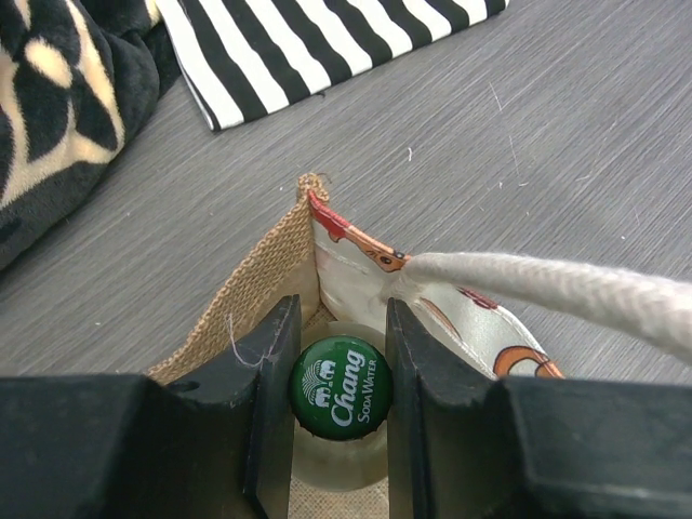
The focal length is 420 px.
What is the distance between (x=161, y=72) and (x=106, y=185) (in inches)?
3.89

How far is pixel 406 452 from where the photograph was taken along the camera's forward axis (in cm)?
9.0

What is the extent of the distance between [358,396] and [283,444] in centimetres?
2.5

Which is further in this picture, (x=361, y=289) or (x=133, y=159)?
(x=133, y=159)

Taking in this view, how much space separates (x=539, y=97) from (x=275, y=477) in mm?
354

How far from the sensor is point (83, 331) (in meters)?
0.277

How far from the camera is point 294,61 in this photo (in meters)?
0.338

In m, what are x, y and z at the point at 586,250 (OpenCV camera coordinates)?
(0.174, -0.008, 0.304)

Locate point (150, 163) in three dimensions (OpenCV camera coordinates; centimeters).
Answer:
(-14.6, -7.3, 31.6)

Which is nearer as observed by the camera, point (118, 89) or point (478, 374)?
point (478, 374)

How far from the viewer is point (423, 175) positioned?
319 millimetres

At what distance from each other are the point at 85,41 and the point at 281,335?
253mm

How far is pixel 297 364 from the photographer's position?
11.4cm

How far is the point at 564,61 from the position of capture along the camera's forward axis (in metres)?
0.357

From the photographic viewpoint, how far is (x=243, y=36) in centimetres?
34.4

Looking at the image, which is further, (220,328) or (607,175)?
(607,175)

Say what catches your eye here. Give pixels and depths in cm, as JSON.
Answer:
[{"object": "bottle", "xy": [342, 387], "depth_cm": 10.8}]

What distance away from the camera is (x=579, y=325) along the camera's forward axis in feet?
0.939
